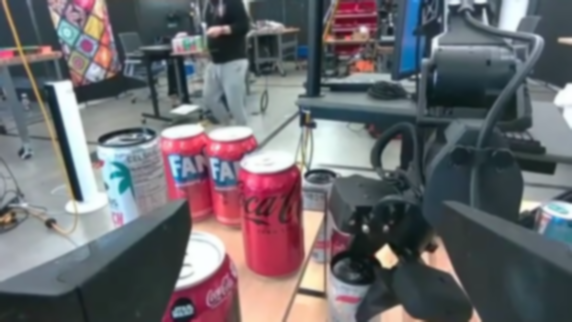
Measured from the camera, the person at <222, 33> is 3.21 m away.
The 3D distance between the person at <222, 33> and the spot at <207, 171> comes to 3.05 m.
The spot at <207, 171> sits 0.45 m from the camera.
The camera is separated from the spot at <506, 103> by 0.23 m.
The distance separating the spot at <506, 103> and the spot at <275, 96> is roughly 5.08 m.
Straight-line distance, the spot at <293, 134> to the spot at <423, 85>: 3.51 m.
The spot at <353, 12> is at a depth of 5.15 m.
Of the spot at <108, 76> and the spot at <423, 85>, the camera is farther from the spot at <108, 76>.
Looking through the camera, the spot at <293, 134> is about 3.79 m away.
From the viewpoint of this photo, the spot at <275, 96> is 5.22 m away.
